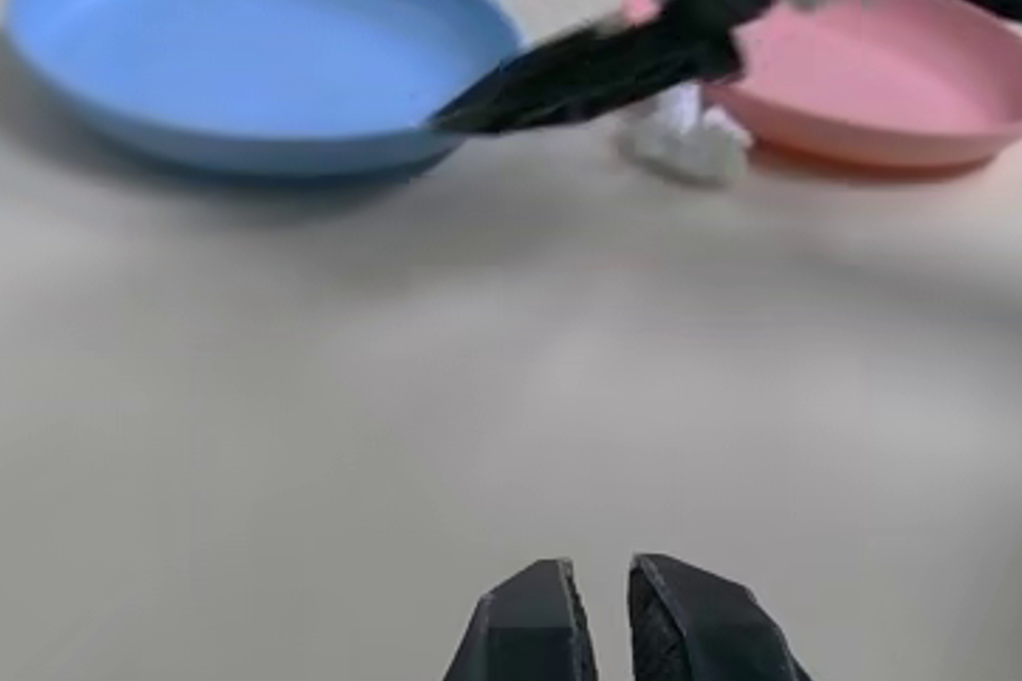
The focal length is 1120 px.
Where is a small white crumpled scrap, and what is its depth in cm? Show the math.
Pixel: (684, 145)
Opposite edges: (670, 175), (702, 100)
Size in pixels = √((702 - 670)² + (175 - 100)²) = 82 px
Real size ≈ 3.0 cm
Distance from the camera = focal length × real size / size in pixels = 1120 × 3.0 / 82 = 41.0 cm
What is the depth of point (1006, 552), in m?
0.295
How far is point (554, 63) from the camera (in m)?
0.316
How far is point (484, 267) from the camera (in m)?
0.359
